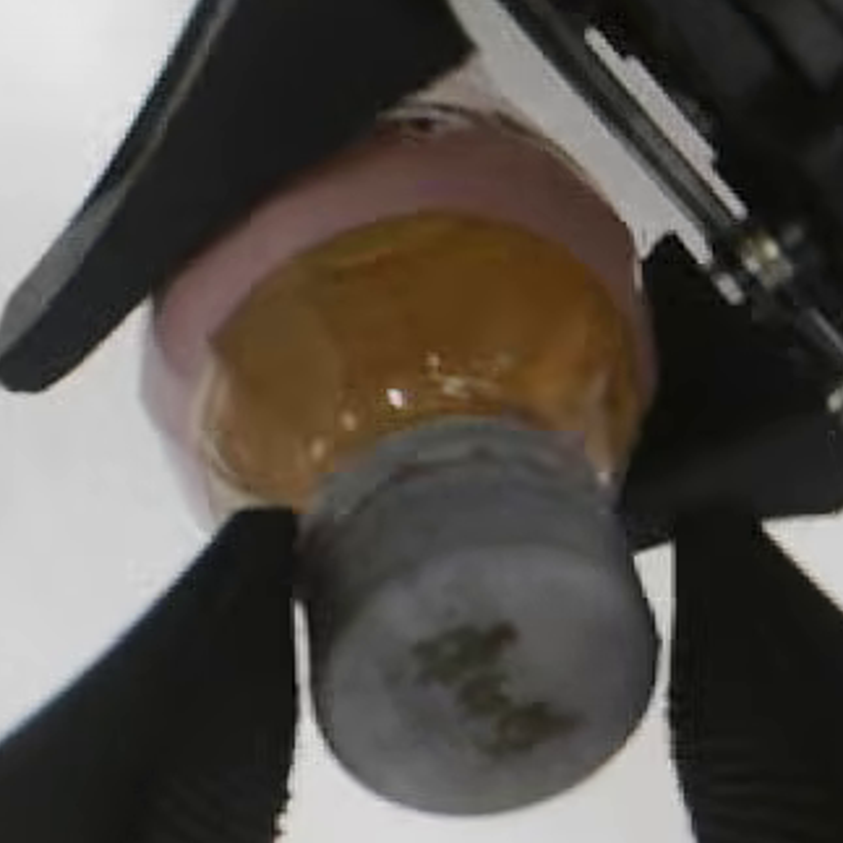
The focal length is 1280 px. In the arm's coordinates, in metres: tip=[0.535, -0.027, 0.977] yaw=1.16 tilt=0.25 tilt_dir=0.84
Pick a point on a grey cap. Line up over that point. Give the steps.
Grey cap: pixel (481, 664)
Going straight down, the gripper lands at: (494, 609)
Gap right in the image ≈ -0.006 m
Gap up in the image ≈ 0.012 m (measured in the arm's xy plane; from this camera angle, the point appears below the landing spot)
Image right, in the arm's axes = (cos(yaw), sin(yaw)) = (cos(1.16), sin(1.16)) = (0.399, 0.917)
Image up, in the arm's axes = (-sin(yaw), cos(yaw)) = (-0.917, 0.399)
Move = gap right * image right + gap up * image up = -0.006 * (0.399, 0.917) + 0.012 * (-0.917, 0.399) = (-0.013, -0.001) m
Target = tip + move = (0.535, -0.027) + (-0.013, -0.001) = (0.522, -0.028) m
Length of the move = sqrt((-0.013)^2 + (-0.001)^2) = 0.013 m
Lined up before moving (within 0.02 m)? 0.013 < 0.02, so yes
